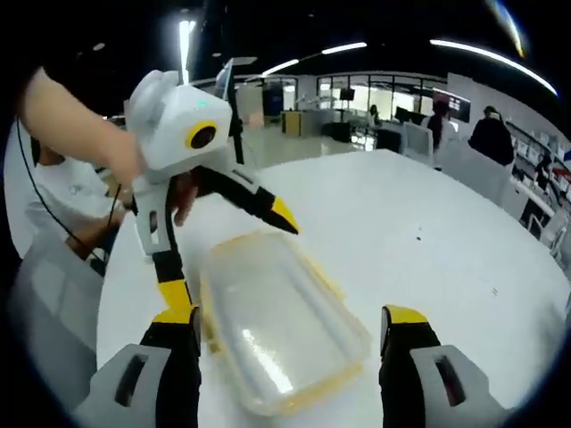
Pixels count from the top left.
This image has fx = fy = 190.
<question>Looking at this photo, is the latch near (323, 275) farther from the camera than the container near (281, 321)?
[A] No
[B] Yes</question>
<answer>B</answer>
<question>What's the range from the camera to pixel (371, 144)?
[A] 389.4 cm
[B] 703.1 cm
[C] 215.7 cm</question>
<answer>A</answer>
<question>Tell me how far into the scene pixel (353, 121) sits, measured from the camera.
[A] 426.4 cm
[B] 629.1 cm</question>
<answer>A</answer>
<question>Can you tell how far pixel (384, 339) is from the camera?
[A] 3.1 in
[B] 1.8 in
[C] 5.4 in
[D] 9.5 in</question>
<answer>A</answer>
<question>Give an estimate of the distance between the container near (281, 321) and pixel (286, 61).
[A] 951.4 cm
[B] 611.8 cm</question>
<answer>B</answer>
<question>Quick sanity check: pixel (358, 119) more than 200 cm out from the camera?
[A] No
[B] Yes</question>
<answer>B</answer>
